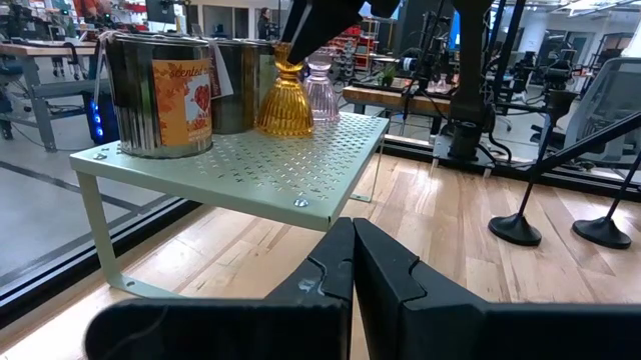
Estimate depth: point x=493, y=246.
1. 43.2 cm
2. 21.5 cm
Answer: 1.
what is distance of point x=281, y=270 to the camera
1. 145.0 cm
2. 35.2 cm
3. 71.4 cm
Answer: 2.
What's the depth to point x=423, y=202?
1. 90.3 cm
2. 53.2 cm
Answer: 2.
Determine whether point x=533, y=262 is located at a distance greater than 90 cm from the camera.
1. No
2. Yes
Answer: 1.
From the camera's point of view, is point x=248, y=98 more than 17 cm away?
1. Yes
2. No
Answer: 1.
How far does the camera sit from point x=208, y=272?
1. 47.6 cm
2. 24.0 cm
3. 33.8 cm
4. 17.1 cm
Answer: 3.
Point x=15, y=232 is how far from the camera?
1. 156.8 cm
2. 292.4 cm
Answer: 1.
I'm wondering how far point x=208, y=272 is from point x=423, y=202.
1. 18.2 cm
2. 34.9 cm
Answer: 2.
